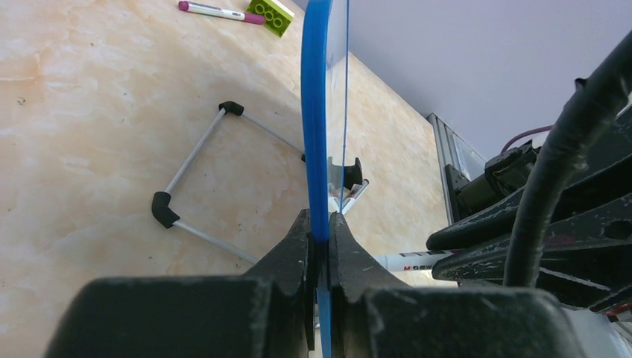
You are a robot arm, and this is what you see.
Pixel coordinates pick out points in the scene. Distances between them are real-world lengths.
<question>what is distance between the spot at pixel x=243, y=316 and the spot at pixel x=226, y=219</question>
<answer>22.3 cm</answer>
<question>How far off is the spot at pixel x=618, y=306 from the spot at pixel x=487, y=182?</question>
<answer>37.8 cm</answer>
<question>Distance of the spot at pixel x=390, y=185 from the lens?</question>
<answer>44.9 cm</answer>
<question>depth check: the spot at pixel x=243, y=316 beyond the spot at pixel x=487, y=182? True or false?</question>
<answer>false</answer>
<question>What's the z-distance of the spot at pixel x=226, y=219 from the camera?</question>
<answer>24.9 cm</answer>
<question>What's the z-distance of the spot at pixel x=448, y=126 from the camera?</question>
<answer>80.9 cm</answer>
